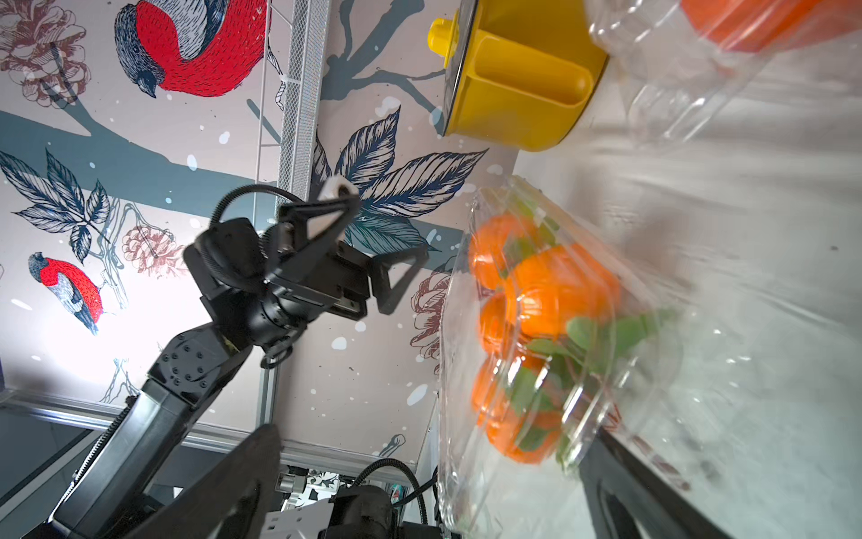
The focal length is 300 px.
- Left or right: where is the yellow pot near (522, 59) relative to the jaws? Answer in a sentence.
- To line up with the yellow pot near (522, 59), the gripper must shift right.
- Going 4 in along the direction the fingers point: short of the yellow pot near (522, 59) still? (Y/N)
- Y
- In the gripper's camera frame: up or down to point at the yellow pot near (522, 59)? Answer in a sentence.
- Judging by the wrist camera, the tool tip reaches alignment with the yellow pot near (522, 59) by moving up.
